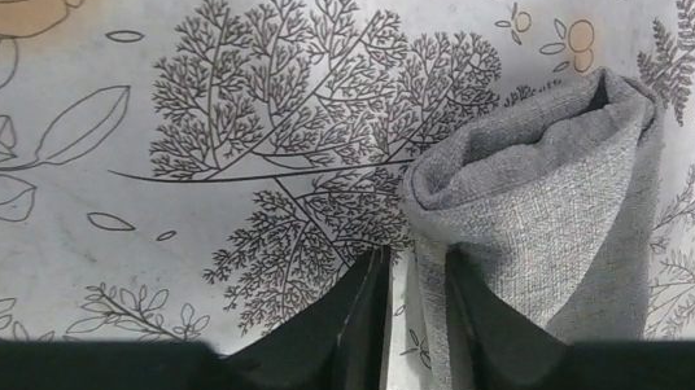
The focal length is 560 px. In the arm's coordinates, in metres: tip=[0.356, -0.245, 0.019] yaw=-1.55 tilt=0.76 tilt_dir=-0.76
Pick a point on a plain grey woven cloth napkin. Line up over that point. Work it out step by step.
Plain grey woven cloth napkin: at (530, 192)
Going straight down, the gripper lands at: (413, 256)
Offset right in the image ≈ 0.015 m
Offset up in the image ≈ 0.023 m
Image right, in the arm's axes = (cos(yaw), sin(yaw)) = (cos(-1.55), sin(-1.55)) = (0.021, -1.000)
Image up, in the arm's axes = (-sin(yaw), cos(yaw)) = (1.000, 0.021)
Move = offset right × image right + offset up × image up = 0.015 × (0.021, -1.000) + 0.023 × (1.000, 0.021) = (0.023, -0.015) m
Target = tip + move = (0.356, -0.245) + (0.023, -0.015) = (0.379, -0.260) m
Distance to move = √(0.023² + (-0.015)²) = 0.027 m
Lined up already (within 0.02 m)? 0.027 ≥ 0.02, so no
